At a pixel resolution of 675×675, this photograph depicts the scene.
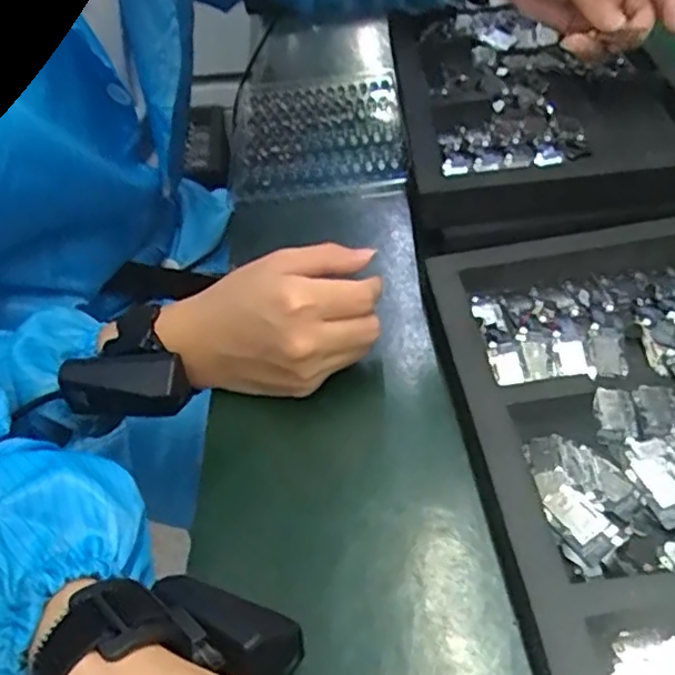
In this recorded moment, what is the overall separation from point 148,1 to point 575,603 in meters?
0.49

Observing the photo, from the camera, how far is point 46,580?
0.846ft

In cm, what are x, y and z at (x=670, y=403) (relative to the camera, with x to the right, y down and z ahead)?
(18.8, 3.7, 38.2)

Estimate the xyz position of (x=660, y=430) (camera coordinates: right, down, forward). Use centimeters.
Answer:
(17.5, 5.0, 36.7)

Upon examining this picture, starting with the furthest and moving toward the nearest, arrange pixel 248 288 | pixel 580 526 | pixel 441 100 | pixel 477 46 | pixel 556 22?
pixel 477 46 → pixel 441 100 → pixel 556 22 → pixel 248 288 → pixel 580 526

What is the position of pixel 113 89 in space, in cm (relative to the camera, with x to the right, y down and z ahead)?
(-16.4, -18.2, 49.6)

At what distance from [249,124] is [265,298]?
0.35 metres

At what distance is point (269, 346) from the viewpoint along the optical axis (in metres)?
0.39

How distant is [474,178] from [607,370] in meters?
0.16

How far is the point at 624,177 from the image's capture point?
456 millimetres

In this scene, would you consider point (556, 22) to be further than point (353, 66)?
No

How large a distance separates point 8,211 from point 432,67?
38.6 cm

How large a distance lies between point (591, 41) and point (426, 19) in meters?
0.19

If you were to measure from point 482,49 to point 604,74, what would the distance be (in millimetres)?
118

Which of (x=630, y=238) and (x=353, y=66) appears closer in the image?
(x=630, y=238)

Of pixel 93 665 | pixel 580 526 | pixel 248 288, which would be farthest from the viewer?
pixel 248 288

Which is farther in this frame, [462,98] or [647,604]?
[462,98]

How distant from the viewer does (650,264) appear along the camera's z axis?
0.45 meters

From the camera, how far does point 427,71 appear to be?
24.24 inches

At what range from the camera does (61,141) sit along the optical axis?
1.524 feet

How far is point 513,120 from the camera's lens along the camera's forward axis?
1.799 feet

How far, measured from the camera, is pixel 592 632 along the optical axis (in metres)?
0.28

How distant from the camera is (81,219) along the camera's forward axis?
1.709 ft
